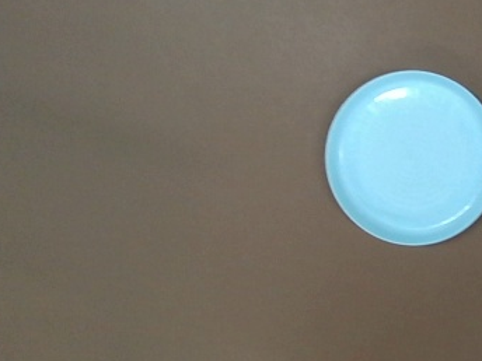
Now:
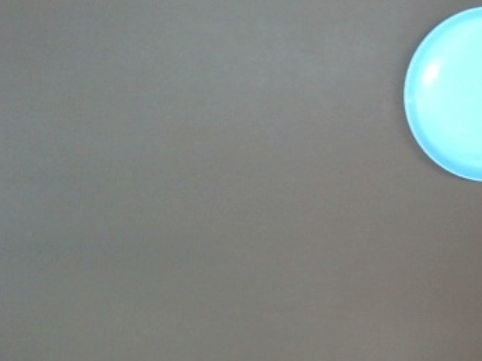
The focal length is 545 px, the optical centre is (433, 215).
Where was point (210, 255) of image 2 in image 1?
[92, 230]
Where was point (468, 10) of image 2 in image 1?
[415, 70]
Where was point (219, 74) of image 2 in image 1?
[150, 54]
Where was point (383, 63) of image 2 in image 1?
[318, 94]
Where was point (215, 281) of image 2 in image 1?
[89, 257]
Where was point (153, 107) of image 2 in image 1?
[72, 64]
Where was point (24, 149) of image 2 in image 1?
out of view
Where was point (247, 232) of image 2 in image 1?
[136, 219]
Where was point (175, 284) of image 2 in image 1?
[47, 249]
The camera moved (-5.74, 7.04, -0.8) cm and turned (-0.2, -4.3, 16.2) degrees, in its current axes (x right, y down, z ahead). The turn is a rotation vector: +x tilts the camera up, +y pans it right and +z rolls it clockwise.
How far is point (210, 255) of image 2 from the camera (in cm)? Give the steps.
Match in image 1: (92, 230)
Lens distortion: small
With the camera's turn undone = (92, 230) rotated by (0.2, 4.3, -16.2) degrees = (163, 313)
Parallax in y = 313 - 255 = 58 px
Pixels from centre = 313 - 215 = 98 px
Depth = (focal length × move down - pixels from centre × move ahead) / parallax = (545 × 7.04 - 98 × (-0.8)) / 58 = (3836.8 - (-78.4)) / 58 = 3915.2 / 58 = 67.5 cm
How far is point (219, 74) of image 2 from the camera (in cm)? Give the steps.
Match in image 1: (150, 54)
Lens distortion: small
With the camera's turn undone = (150, 54) rotated by (0.2, 4.3, -16.2) degrees = (167, 135)
Parallax in y = 135 - 74 = 61 px
Pixels from centre = 135 - 215 = -80 px
Depth = (focal length × move down - pixels from centre × move ahead) / parallax = (545 × 7.04 - (-80) × (-0.8)) / 61 = (3836.8 - 64) / 61 = 3772.8 / 61 = 61.8 cm
